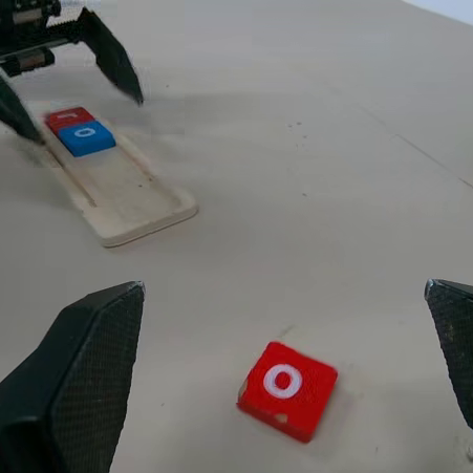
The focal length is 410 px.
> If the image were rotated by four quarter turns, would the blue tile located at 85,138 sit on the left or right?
left
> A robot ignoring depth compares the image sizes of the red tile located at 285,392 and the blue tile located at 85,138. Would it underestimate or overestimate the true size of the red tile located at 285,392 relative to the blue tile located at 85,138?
overestimate
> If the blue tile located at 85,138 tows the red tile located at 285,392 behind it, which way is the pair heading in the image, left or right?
left
